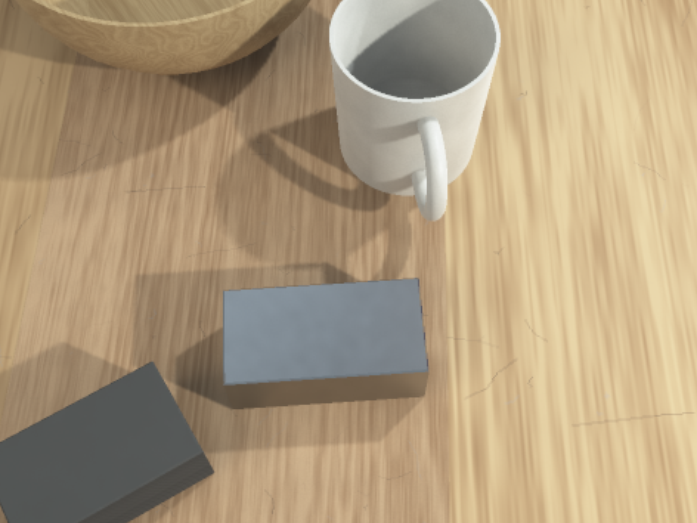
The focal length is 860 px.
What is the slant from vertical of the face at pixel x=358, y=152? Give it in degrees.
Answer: 3
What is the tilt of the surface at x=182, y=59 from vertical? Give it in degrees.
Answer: 19
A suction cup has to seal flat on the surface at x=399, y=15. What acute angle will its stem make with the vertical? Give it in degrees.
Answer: 88
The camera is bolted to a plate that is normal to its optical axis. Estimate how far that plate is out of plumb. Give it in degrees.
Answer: 61
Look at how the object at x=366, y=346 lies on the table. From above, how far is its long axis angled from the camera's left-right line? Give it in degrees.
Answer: 4
